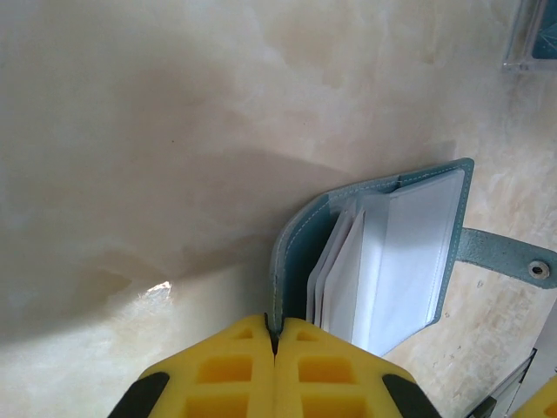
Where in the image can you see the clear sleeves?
[392,261]

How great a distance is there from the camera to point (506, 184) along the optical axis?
0.807ft

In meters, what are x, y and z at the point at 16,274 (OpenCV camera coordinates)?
(-0.057, 0.014, 0.076)

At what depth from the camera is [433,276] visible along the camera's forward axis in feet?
0.56

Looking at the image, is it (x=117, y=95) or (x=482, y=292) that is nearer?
(x=117, y=95)

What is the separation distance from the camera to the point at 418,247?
155 millimetres

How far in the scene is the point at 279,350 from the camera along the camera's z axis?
0.235ft

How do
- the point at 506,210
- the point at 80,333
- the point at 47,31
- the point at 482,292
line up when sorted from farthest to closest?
the point at 482,292 → the point at 506,210 → the point at 80,333 → the point at 47,31

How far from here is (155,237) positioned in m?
0.09

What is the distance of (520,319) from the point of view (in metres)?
0.45

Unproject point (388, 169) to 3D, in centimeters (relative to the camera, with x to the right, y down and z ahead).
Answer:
(5.1, -1.9, 15.0)

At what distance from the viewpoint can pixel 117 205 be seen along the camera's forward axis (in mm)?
84

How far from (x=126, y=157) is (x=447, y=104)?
148 mm

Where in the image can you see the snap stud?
(539, 269)

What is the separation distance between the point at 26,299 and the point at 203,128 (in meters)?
0.06

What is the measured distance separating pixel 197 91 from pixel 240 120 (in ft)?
0.05

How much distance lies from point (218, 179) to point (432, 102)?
0.365ft

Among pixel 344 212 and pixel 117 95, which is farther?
pixel 344 212

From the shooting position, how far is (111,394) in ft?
0.33
